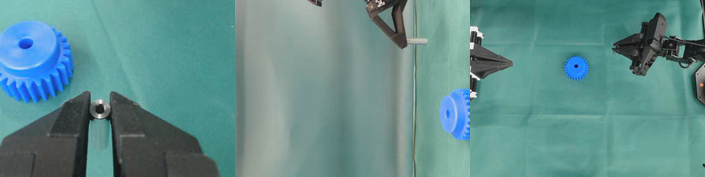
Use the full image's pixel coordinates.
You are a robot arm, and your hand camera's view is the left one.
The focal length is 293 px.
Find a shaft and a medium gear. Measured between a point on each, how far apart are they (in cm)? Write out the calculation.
Shaft: pixel (99, 109), depth ≈ 14.6 cm
Medium gear: pixel (29, 60), depth ≈ 25.8 cm
Offset across the image ≈ 7.1 cm
Depth offset = 25.8 - 14.6 = 11.2 cm
Total distance = sqrt(offset across the image^2 + depth offset^2) = sqrt(7.1^2 + 11.2^2) = 13.3 cm
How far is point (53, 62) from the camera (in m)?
0.27
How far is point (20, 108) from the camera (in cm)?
28.4
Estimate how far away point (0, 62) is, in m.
0.26
